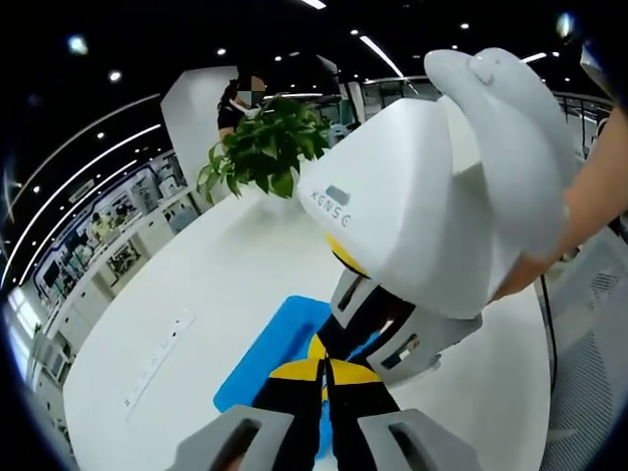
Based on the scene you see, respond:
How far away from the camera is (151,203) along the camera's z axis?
7.419 feet

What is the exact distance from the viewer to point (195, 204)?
10.922 feet

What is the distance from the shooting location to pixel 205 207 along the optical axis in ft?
10.526

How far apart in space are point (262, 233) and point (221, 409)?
45.0 centimetres

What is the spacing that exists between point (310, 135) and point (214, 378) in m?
0.539

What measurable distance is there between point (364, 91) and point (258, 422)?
5.998m

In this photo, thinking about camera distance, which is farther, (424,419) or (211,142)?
(211,142)

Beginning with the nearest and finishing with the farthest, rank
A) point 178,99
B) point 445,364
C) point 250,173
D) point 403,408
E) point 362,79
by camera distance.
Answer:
point 403,408 < point 445,364 < point 250,173 < point 178,99 < point 362,79

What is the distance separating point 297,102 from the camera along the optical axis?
19.65 inches

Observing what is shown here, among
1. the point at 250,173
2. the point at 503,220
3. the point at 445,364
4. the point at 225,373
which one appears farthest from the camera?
the point at 250,173

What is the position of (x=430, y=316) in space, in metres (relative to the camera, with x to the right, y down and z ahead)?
(0.055, 0.037, 0.084)

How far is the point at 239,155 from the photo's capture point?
19.31 inches

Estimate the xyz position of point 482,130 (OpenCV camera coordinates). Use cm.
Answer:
(3.6, -2.4, 3.1)

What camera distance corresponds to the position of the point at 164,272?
0.556 metres

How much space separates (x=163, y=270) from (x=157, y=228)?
184.2 centimetres

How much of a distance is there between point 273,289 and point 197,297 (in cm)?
19.2

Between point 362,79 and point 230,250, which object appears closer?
point 230,250

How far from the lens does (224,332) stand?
300 millimetres

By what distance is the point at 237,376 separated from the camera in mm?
179

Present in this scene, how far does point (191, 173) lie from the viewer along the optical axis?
2751 millimetres

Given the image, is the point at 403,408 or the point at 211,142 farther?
the point at 211,142

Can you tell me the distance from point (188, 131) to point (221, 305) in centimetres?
299.5

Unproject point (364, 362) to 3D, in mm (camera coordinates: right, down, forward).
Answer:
(30, 77, 109)
